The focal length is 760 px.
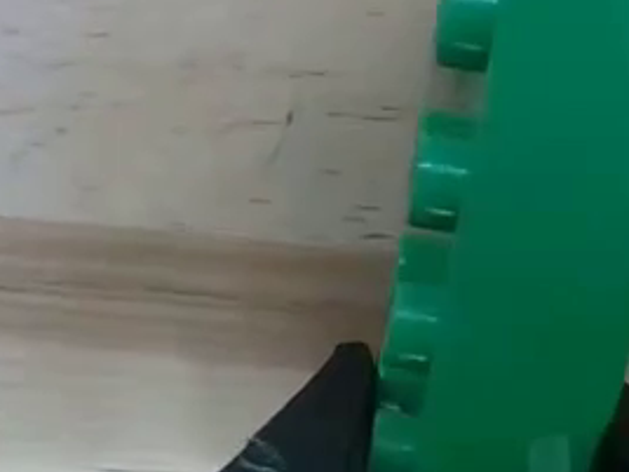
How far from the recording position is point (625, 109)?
2.58 inches

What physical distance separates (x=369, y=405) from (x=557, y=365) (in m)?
0.02

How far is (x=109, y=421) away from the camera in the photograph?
0.12 m

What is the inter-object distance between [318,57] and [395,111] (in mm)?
12

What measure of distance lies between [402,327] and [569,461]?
0.02 m

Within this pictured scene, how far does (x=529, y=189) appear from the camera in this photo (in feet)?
0.23

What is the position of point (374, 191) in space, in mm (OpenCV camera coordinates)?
(8, -6, 104)

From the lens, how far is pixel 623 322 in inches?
2.81

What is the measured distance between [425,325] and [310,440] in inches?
0.63

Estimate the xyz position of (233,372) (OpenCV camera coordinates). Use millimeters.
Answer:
(-12, 20, 116)

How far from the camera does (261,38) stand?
99 millimetres

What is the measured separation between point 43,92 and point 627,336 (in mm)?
79

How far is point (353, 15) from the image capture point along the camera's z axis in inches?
3.81

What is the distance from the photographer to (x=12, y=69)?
104 millimetres

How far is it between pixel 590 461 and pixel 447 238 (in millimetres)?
28

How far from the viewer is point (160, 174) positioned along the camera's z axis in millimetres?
107

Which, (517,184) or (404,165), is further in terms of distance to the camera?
(404,165)

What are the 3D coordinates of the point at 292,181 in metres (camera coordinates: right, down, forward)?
(-0.003, -0.007, 0.105)

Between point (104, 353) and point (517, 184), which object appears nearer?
point (517, 184)

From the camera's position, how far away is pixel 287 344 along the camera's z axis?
11.3cm
